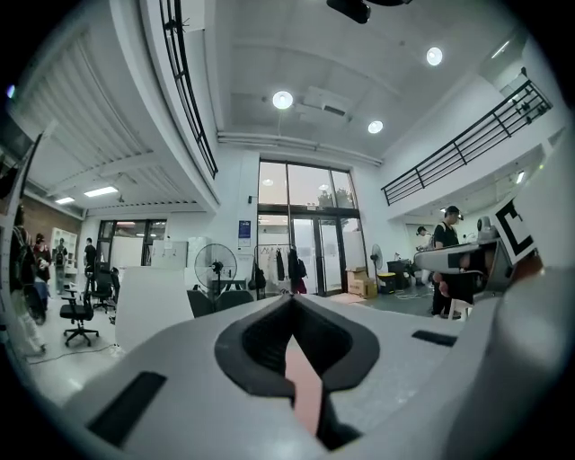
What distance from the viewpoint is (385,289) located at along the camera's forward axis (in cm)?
307.7

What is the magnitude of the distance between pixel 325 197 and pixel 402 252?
3897 mm

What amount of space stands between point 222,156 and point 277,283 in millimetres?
4076

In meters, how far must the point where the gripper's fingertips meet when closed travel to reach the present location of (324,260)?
4.17

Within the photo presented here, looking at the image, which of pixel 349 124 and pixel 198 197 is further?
pixel 349 124

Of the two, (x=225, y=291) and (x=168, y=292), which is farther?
(x=225, y=291)

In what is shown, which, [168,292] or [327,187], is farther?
[327,187]

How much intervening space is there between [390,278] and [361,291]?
937 millimetres

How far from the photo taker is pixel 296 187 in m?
4.40

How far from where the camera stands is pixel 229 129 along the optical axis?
381.9cm

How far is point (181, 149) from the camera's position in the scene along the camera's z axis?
1.42 meters

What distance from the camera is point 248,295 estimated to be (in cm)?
137.9

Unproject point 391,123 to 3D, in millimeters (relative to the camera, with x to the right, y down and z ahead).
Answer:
(3785, -3835, 3526)

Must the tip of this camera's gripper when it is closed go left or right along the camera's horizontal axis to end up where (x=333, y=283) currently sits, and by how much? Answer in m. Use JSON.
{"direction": "right", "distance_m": 1.394}

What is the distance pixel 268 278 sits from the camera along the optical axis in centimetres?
325.9

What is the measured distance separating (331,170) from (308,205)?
6.662ft

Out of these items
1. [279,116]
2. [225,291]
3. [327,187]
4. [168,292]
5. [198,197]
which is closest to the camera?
[168,292]

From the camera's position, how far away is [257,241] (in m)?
3.49

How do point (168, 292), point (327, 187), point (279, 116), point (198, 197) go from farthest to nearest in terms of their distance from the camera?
point (327, 187)
point (279, 116)
point (198, 197)
point (168, 292)

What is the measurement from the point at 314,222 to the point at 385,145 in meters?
4.67

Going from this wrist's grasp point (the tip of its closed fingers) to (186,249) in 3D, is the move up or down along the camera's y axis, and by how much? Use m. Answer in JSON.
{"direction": "down", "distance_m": 0.427}

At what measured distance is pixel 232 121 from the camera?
382.7cm

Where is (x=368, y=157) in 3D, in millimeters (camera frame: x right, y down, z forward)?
(3211, -2796, 4604)

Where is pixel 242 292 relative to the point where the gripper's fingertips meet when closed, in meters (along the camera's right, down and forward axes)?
(-0.506, 0.650, 1.241)

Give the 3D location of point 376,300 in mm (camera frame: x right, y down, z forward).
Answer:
(2165, 1782, 2742)

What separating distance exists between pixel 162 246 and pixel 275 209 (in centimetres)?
307.2

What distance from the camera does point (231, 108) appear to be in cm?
334.6
